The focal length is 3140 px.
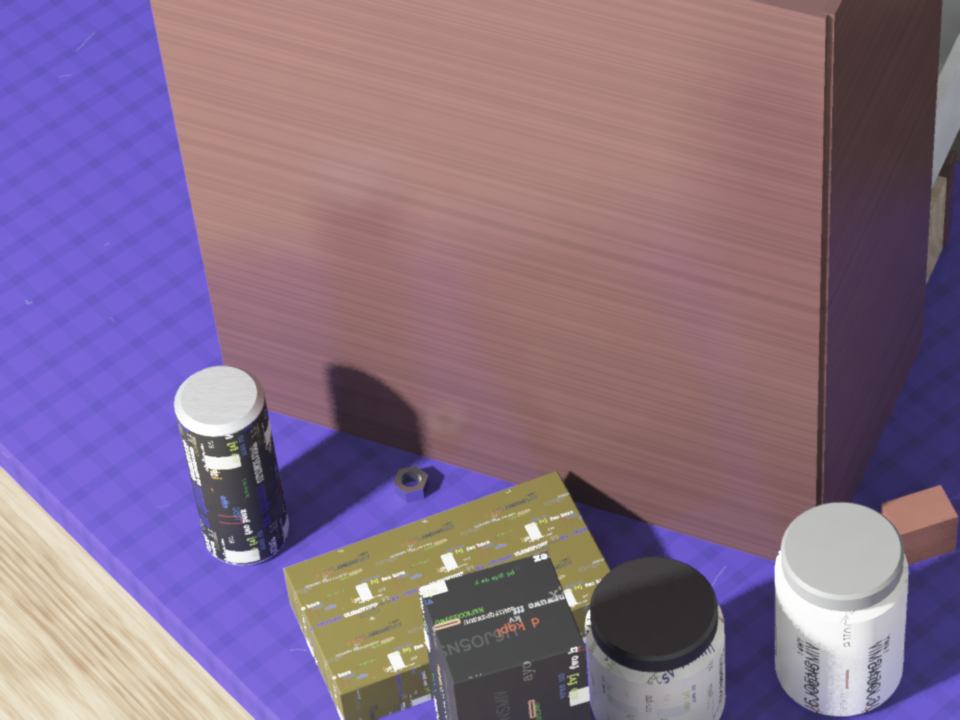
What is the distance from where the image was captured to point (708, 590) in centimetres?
176.5

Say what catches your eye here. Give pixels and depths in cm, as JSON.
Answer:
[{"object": "block", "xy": [924, 523], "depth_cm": 186.2}, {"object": "can", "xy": [232, 464], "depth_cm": 183.9}]

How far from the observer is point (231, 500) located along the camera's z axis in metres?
1.86

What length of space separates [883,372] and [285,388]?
14.70 inches

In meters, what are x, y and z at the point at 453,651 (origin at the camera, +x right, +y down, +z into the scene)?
(-0.014, 0.152, 1.640)

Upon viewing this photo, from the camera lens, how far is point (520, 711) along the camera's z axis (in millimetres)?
1663

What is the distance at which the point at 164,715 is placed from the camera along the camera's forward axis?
2.73m

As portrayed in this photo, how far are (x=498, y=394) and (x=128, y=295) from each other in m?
0.31

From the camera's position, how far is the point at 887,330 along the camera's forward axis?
187.8cm

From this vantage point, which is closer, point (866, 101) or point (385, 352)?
point (866, 101)

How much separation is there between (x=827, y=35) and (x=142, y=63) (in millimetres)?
779

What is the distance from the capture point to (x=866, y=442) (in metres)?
1.91

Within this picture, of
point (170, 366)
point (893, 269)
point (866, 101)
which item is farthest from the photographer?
point (170, 366)

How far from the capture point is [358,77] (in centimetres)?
171.8

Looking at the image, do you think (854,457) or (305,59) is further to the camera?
(854,457)

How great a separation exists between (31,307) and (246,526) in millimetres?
276

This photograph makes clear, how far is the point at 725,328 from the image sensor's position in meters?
1.75

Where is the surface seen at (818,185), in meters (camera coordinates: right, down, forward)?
(0.176, -0.091, 1.630)
